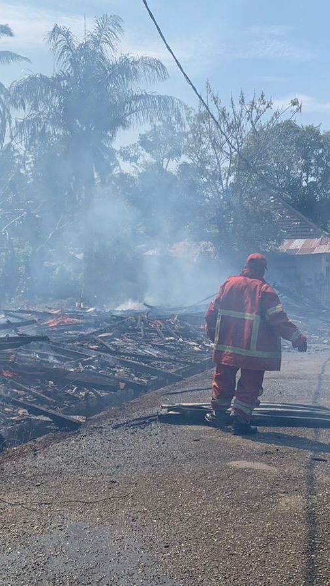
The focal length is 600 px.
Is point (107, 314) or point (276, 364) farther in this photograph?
point (107, 314)

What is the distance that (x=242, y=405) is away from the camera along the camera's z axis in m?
5.95

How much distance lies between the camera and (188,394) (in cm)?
845

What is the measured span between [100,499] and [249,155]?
2459cm

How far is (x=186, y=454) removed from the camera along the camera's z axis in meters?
5.32

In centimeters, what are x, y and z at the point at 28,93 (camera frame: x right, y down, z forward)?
(-546, -799, 2389)

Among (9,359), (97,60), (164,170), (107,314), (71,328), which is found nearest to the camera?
(9,359)

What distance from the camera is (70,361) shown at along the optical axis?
387 inches

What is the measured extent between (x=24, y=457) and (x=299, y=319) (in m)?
15.9

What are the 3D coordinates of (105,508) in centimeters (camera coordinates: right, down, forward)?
(-41, 149, 414)

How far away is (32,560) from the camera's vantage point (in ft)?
11.2

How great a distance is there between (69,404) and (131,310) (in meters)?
10.7

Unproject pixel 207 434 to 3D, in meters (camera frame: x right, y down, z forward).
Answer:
(0.43, 1.43, 6.03)

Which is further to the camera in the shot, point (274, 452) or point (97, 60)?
point (97, 60)

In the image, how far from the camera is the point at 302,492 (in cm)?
430

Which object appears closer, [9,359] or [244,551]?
[244,551]

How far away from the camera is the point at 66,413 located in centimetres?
752

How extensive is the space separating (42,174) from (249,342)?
21.0 meters

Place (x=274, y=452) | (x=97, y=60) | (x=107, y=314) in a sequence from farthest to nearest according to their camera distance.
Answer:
(x=97, y=60), (x=107, y=314), (x=274, y=452)

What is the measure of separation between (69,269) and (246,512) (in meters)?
22.2

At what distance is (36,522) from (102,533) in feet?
1.56

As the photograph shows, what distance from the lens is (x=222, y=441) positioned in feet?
18.8

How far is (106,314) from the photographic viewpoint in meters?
16.9
